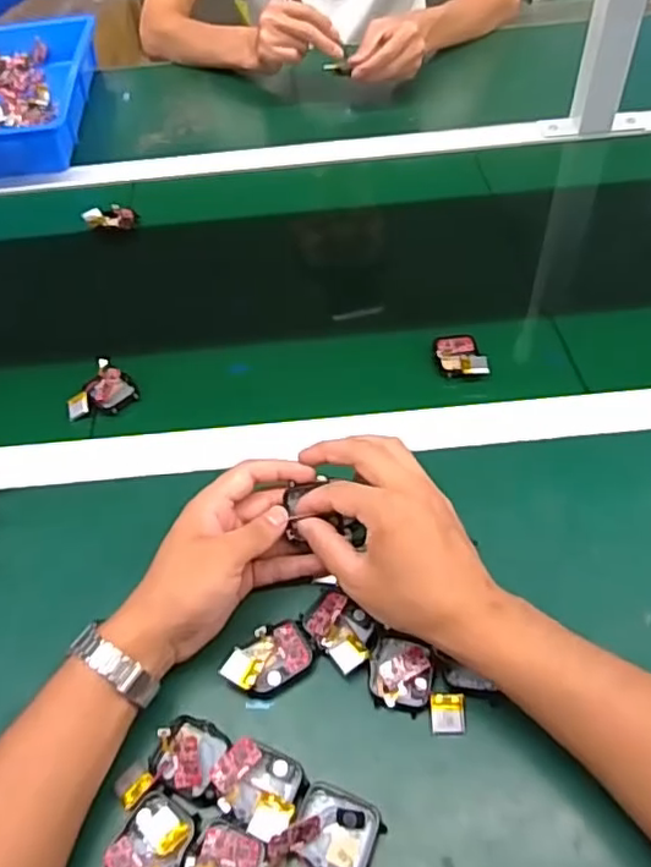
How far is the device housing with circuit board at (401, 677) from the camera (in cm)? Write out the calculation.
Edges: (395, 633), (395, 709)
Physical size: about 4.7 cm
Apparent size = 709 - 633 = 76 px
Focal length: about 700 px
Depth = focal length * physical size / apparent size = 700 * 4.7 / 76 = 43.3 cm
